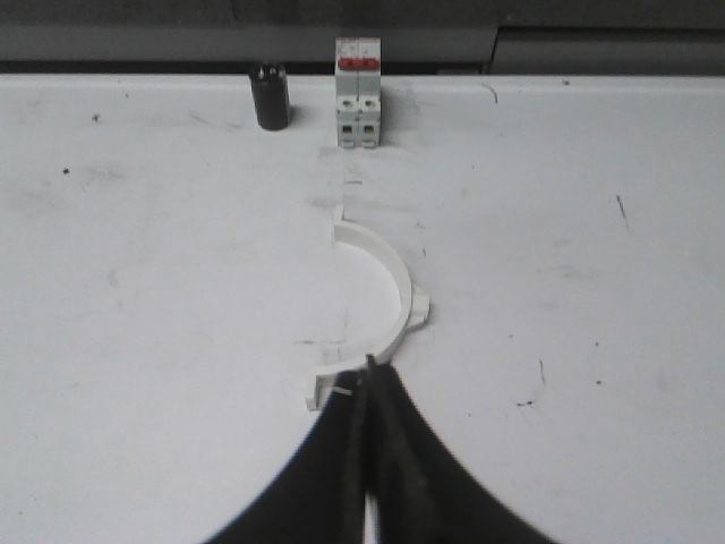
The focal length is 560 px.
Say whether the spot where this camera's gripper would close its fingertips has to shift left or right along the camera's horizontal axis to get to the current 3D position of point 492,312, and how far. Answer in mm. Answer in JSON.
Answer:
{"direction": "right", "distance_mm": 88}

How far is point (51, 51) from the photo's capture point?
1.671ft

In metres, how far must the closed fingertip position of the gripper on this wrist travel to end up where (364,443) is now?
0.032

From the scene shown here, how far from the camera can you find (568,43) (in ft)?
1.640

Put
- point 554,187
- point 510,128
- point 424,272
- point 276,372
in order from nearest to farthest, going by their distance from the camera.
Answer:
point 276,372, point 424,272, point 554,187, point 510,128

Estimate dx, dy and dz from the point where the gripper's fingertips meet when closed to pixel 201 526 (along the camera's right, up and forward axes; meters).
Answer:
(-0.090, -0.115, 0.192)

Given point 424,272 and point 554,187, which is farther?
point 554,187

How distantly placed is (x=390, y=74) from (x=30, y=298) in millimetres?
358

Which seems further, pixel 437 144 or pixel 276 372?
pixel 437 144

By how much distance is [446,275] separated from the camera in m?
0.397

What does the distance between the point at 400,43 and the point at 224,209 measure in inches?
8.64

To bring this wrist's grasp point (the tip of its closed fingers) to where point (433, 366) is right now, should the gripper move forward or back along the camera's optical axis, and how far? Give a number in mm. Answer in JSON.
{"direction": "forward", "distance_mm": 242}

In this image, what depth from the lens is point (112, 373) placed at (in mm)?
358

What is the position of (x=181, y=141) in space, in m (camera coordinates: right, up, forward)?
(-0.150, 0.100, 0.474)

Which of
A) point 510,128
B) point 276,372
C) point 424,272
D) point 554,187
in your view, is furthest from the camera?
point 510,128

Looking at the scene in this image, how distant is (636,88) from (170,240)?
0.424 meters

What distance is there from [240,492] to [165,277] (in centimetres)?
16.0

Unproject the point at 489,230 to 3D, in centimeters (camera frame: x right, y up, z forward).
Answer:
(9.8, 2.1, 41.9)

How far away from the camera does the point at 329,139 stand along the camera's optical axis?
18.66 inches

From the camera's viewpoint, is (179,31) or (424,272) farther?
(179,31)

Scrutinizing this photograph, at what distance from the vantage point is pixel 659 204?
433mm

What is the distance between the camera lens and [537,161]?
1.504 feet

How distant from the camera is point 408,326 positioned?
1.204 feet

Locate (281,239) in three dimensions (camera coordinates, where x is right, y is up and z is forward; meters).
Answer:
(-0.058, 0.014, 0.416)

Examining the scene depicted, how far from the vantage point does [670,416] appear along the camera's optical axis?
1.119 feet

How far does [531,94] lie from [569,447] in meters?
0.314

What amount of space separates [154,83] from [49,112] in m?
0.093
